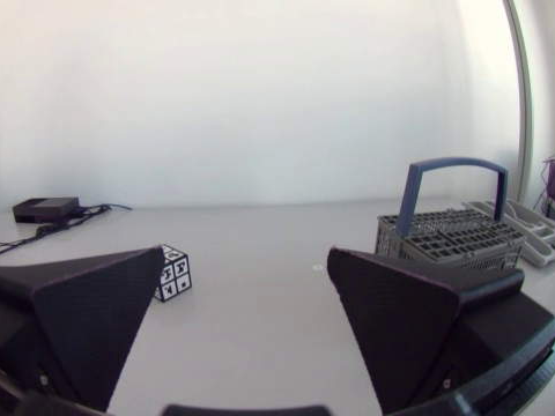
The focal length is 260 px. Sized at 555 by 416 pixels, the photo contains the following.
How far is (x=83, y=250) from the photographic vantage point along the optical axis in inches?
18.02

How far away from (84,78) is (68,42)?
0.178 meters

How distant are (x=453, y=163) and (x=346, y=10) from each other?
70.3cm

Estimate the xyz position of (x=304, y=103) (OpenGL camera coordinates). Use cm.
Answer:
(8.7, 31.2, -74.3)

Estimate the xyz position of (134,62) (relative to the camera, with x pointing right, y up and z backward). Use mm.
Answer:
(-427, 442, -623)

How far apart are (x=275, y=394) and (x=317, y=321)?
0.126 m

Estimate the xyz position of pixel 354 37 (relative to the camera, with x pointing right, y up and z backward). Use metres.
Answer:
(0.268, 0.542, -0.696)

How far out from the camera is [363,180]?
0.845 meters

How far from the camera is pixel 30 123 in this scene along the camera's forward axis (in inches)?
23.47

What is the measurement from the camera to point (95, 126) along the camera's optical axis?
658 mm

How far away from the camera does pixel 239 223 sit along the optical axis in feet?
2.177

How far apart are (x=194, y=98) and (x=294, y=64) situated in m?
0.317

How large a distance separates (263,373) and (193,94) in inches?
28.19

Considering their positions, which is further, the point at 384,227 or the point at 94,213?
the point at 94,213

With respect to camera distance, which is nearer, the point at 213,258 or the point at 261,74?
the point at 213,258

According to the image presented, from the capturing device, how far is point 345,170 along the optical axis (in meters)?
0.824

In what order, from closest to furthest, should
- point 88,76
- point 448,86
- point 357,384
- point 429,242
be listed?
1. point 357,384
2. point 429,242
3. point 88,76
4. point 448,86

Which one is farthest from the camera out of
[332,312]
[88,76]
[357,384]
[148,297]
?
[88,76]

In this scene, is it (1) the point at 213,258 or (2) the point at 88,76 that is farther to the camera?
(2) the point at 88,76

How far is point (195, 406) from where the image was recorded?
0.189m

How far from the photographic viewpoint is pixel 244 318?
32.7 cm

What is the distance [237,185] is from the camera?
0.788 meters

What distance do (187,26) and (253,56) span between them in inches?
9.00
